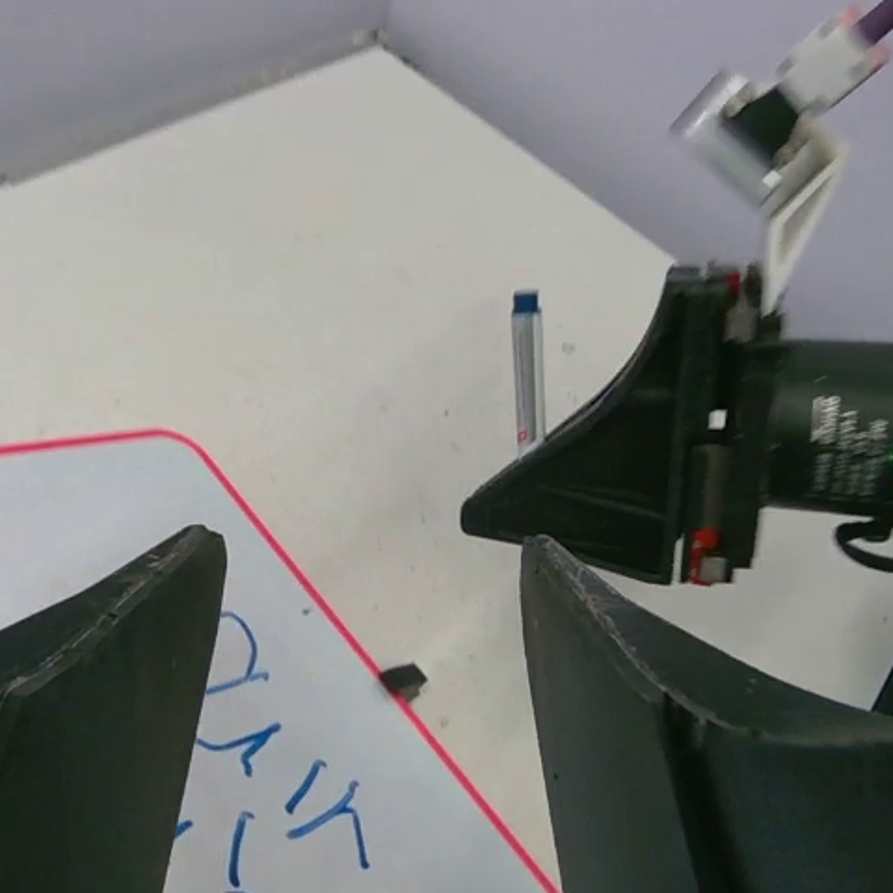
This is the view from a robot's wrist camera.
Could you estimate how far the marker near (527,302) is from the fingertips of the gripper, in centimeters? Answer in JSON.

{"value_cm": 16.2}

